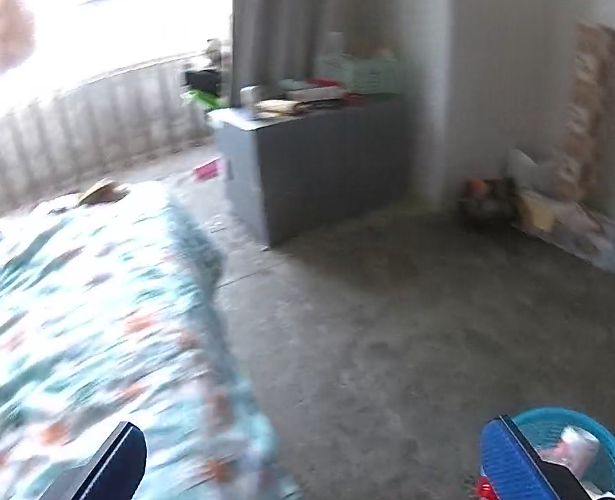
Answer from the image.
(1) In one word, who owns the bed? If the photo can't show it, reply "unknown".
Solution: Unknown
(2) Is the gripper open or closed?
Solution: The gripper is open, with its two fingers spread wide apart.
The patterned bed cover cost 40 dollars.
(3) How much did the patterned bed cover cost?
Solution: The patterned bed cover cost 40 dollars.
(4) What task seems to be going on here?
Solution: The task isn't clear, but the open gripper is in a bedroom and may be about to tidy up or pick something up.
(5) Now determine: pixel (103, 467) or the grey cabinet @ (315, 168), which is farther from the camera?
Solution: the grey cabinet @ (315, 168)
